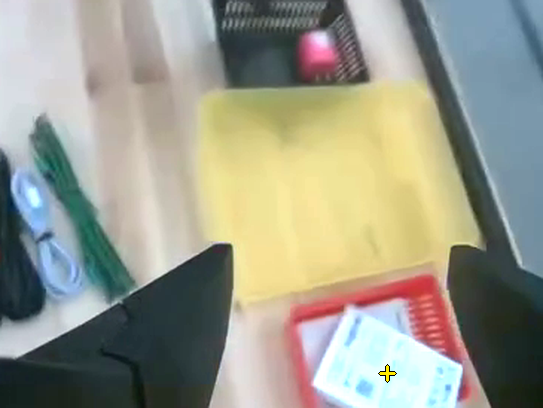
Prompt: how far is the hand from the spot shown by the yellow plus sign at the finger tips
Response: The spot shown by the yellow plus sign is located 0.339 metres from the end effector's fingertips.

